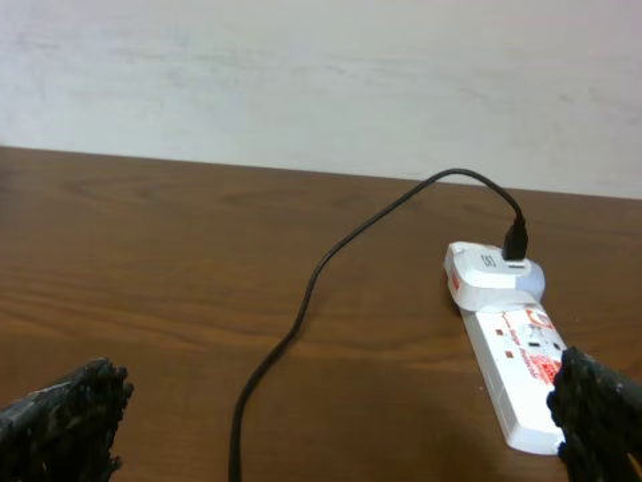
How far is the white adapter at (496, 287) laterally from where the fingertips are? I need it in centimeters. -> right by 12.5
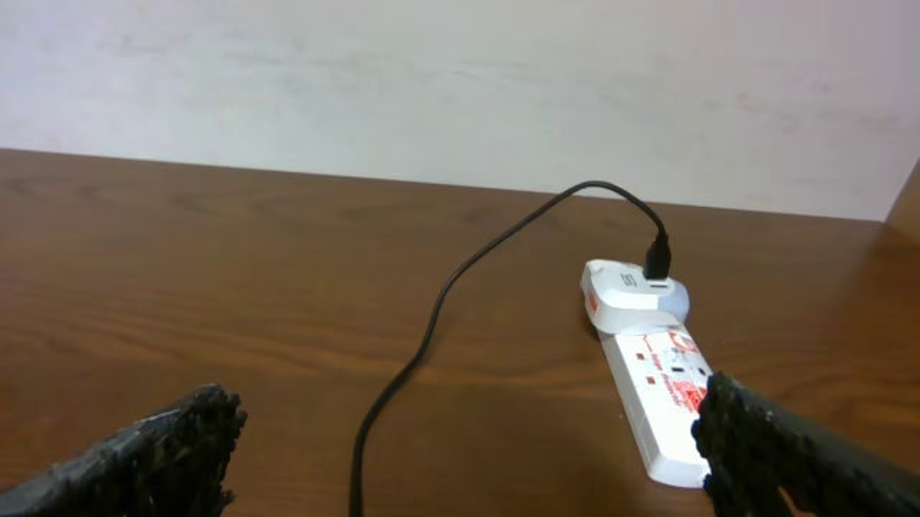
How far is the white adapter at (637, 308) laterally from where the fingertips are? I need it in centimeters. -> right by 12.5
